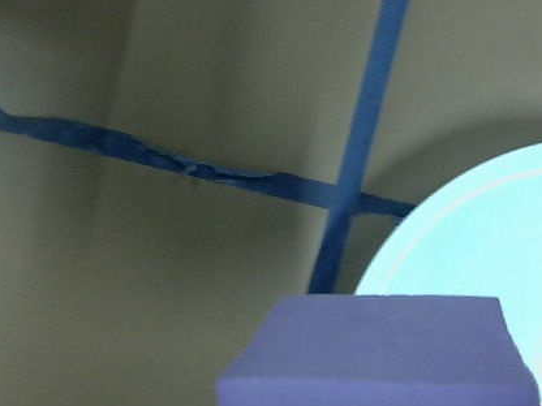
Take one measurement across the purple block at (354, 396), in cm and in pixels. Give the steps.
Actual size ~ 6.2 cm
Endpoints: (218, 396), (538, 396)
Apparent size = 538 - 218 = 320 px
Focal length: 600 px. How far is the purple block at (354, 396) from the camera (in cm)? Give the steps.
Depth = focal length * actual size / apparent size = 600 * 6.2 / 320 = 11.6 cm
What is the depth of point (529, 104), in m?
0.247
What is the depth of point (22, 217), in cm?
23.8
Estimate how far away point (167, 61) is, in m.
0.233
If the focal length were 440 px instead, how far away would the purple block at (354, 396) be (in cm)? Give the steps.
Depth = focal length * actual size / apparent size = 440 * 6.2 / 320 = 8.5 cm
